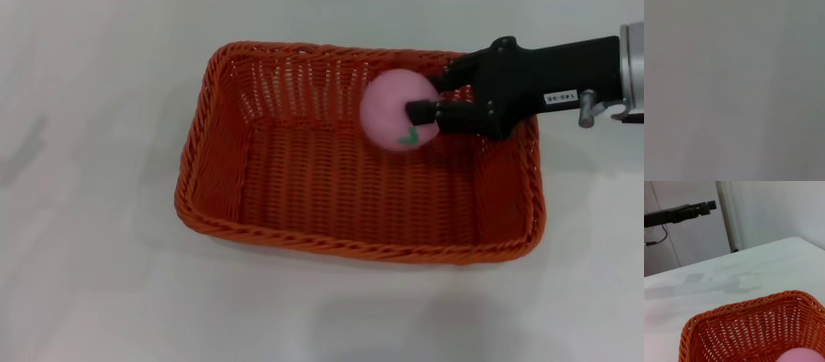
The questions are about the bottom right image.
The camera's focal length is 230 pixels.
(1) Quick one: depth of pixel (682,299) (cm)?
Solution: around 57.5 centimeters
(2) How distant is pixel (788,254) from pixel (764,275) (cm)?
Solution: around 13.2 centimeters
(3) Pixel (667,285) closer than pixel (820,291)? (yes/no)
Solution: no
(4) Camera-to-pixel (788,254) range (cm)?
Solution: around 67.5 centimeters
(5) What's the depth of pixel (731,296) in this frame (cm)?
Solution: around 53.9 centimeters
